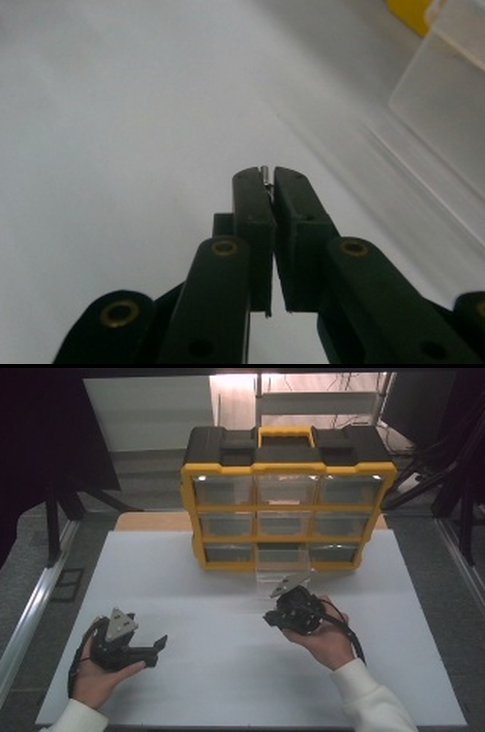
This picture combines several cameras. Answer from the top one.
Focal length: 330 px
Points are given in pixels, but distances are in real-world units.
Please give distance of pixel (235, 64) from pixel (82, 229). Roughly is fine. Answer in a sentence. Answer: My estimate is 6 inches.
Need depth of pixel (66, 156) from the camera. Roughly is fine. Tell me briefly. Answer: 8 inches or so.
How far back from the lens is pixel (3, 29)? Roughly is fine. Tell me briefly. Answer: 10 inches, roughly.
Compute the norm of the vector from pixel (193, 222) to pixel (444, 250). Roughly is fine. Tell me briefly. Answer: Estimated: 5 inches.
Guess how far pixel (82, 229) is from the lens. Roughly is fine. Tell me briefly. Answer: About 8 inches.
pixel (291, 224) or pixel (193, 222) nearer to camera
Tell me briefly. Answer: Going with pixel (291, 224).
For my depth test, please say which of pixel (444, 250) and pixel (235, 64) is the farther object. Answer in a sentence. Answer: The farther one is pixel (235, 64).
